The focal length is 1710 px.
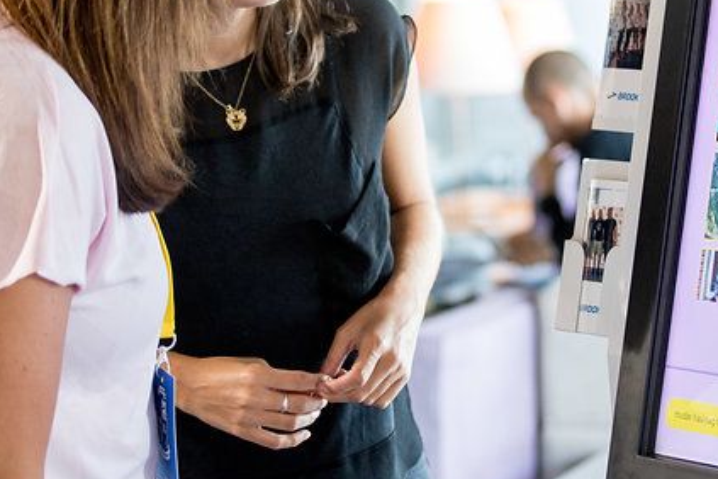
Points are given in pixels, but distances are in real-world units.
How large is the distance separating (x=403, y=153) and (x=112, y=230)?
654 mm

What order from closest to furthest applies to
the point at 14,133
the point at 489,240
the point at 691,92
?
the point at 14,133
the point at 691,92
the point at 489,240

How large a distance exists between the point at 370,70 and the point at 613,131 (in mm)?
337

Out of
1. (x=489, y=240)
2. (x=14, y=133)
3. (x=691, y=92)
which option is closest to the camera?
(x=14, y=133)

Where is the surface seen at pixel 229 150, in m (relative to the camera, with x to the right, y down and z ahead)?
(-0.12, -0.08, 1.58)

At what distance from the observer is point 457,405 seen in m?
3.71

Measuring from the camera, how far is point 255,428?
1.54 meters

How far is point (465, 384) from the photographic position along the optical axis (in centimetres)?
373

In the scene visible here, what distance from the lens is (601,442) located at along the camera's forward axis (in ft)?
13.5

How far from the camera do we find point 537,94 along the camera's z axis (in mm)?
5221

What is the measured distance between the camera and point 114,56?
3.74ft

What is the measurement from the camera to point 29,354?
1.07m

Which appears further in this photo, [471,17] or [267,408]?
[471,17]

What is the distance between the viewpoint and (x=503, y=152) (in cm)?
967

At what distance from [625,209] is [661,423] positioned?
173 millimetres

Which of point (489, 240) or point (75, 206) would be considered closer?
point (75, 206)

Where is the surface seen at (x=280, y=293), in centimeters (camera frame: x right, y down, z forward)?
(-7, 5, 161)

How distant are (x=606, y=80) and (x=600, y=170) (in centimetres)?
8

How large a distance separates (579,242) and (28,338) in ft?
1.73

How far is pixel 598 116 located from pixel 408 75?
1.18 ft

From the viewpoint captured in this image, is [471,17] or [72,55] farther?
[471,17]

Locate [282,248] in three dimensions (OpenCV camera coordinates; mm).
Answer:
(-71, 8, 1608)

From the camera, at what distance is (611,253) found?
4.55 feet
